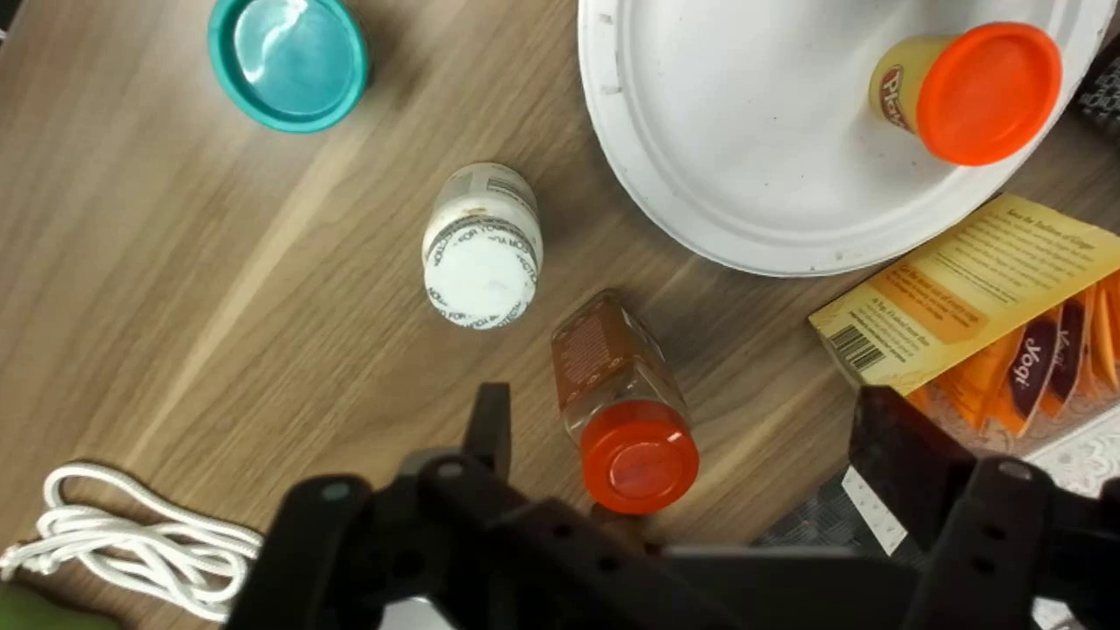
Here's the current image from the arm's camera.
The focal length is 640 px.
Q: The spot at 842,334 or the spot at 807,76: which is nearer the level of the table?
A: The spot at 807,76 is lower.
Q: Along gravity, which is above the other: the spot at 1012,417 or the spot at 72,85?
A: The spot at 1012,417 is higher.
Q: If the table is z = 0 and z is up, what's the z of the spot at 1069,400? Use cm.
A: It's 7.5 cm up.
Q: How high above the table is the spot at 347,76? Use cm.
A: It's 5.2 cm up.
